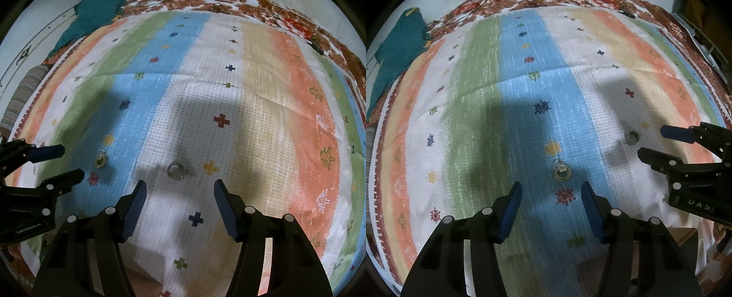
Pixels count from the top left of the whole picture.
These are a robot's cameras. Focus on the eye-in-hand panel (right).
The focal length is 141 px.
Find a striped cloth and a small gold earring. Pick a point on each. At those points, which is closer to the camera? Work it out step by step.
Striped cloth: pixel (476, 96), depth ≈ 18.7 cm
Small gold earring: pixel (561, 172), depth ≈ 16.0 cm
Depths: 16.0 < 18.7
Closer: small gold earring
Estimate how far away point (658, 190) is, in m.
0.150
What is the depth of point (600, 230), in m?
0.069
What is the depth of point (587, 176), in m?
0.158
